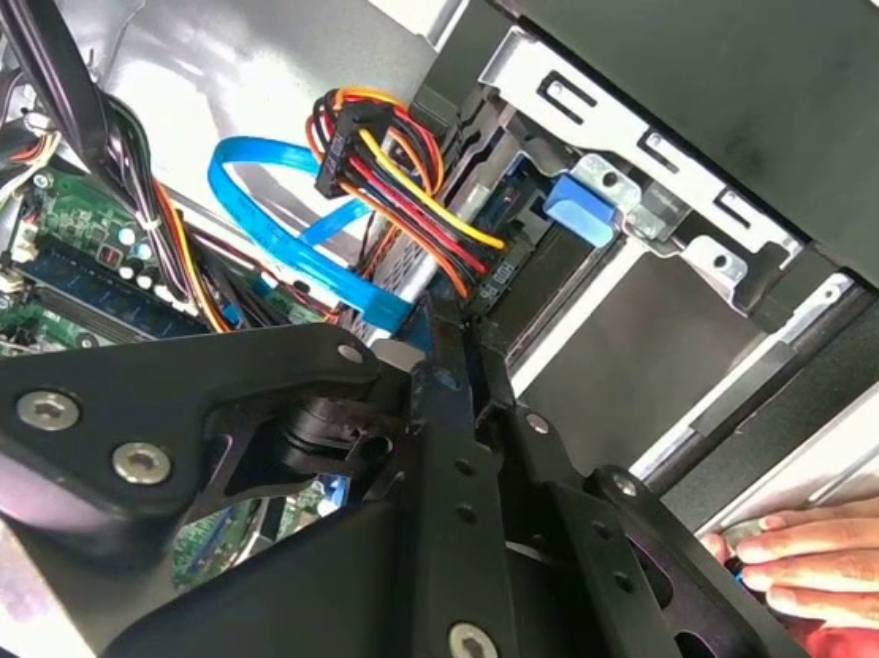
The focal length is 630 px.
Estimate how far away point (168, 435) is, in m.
0.077
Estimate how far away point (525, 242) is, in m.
0.152
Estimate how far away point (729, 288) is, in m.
0.158
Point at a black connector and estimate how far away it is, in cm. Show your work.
Pixel: (372, 117)
Opposite edges: (326, 197), (373, 104)
Span in the image = sqrt((373 - 326)**2 + (197 - 104)**2) = 104 px
Real span ~ 2.5 cm
Depth = focal length * real span / span in the image = 630 * 2.5 / 104 = 15.1 cm
